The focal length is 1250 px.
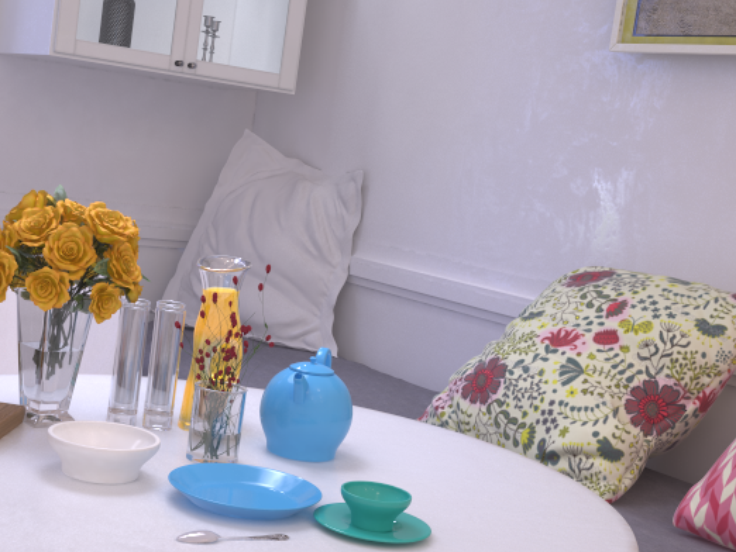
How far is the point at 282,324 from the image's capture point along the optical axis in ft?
12.2

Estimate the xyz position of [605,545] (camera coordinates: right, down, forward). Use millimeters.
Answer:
(304, 347, 1629)

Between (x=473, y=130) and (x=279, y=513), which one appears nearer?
(x=279, y=513)

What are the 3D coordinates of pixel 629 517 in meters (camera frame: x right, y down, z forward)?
(0.48, 0.45, 2.34)

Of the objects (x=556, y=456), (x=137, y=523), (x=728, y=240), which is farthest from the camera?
(x=728, y=240)

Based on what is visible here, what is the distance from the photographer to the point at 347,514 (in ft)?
5.14

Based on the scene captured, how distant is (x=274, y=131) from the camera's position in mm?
4125

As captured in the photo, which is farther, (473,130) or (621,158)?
(473,130)

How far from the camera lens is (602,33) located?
308cm

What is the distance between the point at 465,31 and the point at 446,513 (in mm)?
2039

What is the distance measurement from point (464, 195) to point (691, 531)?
54.3 inches

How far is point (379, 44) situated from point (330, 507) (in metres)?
2.36

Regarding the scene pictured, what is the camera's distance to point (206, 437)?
5.64 feet

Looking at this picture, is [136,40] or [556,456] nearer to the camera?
[556,456]

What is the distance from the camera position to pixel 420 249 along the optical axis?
11.6 ft

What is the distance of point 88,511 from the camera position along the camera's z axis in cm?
144

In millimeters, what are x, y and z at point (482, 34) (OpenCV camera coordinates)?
(307, -651, 3398)

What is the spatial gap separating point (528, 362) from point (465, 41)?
46.4 inches

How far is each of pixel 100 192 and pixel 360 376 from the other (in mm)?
1095

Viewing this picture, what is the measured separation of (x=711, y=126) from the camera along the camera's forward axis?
2835 mm

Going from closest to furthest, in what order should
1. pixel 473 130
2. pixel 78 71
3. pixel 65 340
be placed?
pixel 65 340 < pixel 473 130 < pixel 78 71

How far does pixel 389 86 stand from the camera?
3683mm

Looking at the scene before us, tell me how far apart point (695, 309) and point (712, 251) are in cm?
29
